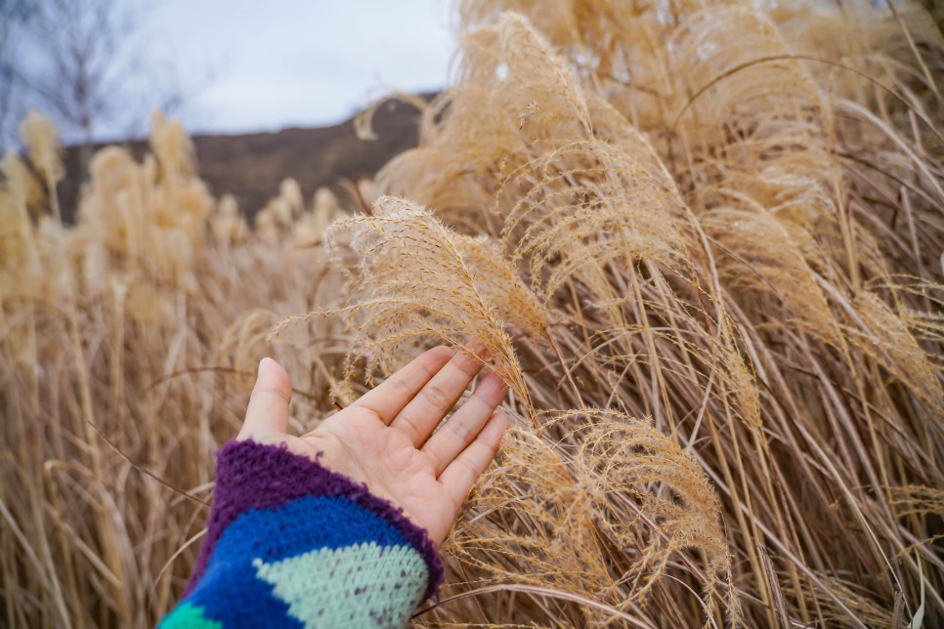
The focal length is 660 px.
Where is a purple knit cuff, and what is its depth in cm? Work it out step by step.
Location: (287, 483)
Endpoints: (217, 480), (432, 542)
Apparent size = √((432 − 217)² + (542 − 480)²) = 224 px
Real size ≈ 11.0 cm
Distance from the camera = focal length × real size / apparent size = 660 × 11.0 / 224 = 32.4 cm
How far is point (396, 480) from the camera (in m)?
0.365
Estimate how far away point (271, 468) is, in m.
0.321
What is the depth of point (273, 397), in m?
0.358
